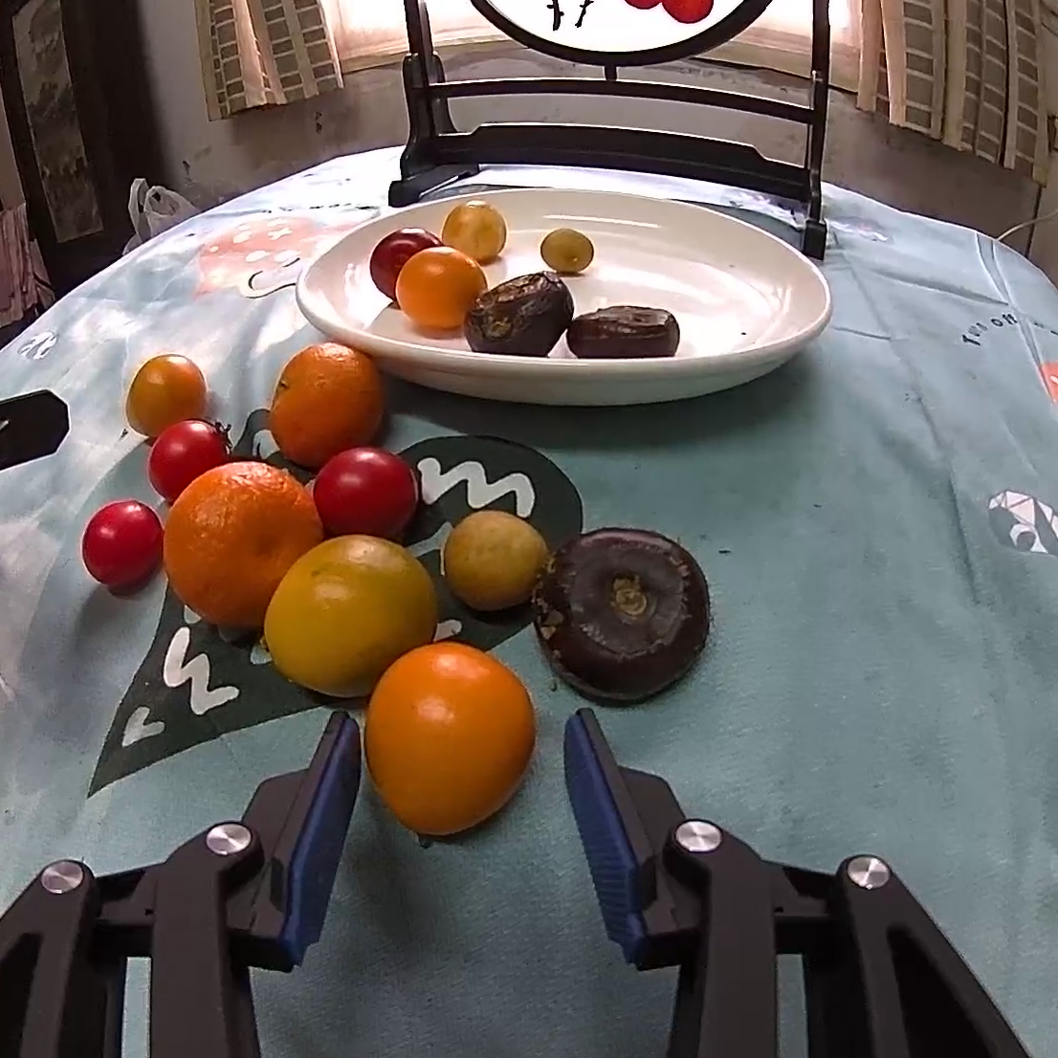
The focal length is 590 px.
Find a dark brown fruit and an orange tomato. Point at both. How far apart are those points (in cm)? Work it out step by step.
Dark brown fruit: at (619, 603), depth ≈ 13.6 cm
Orange tomato: at (450, 737), depth ≈ 10.8 cm
Difference in the image plane ≈ 4.6 cm
Depth difference = 13.6 - 10.8 = 2.8 cm
Distance = √(difference in the image plane² + depth difference²) = √(4.6² + 2.8²) = 5.4 cm
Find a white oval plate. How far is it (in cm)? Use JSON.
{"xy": [747, 300], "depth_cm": 25.4}
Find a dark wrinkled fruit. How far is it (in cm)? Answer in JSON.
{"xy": [518, 318], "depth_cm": 20.2}
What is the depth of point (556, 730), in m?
0.14
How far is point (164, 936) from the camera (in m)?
0.05
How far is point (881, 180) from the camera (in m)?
0.65
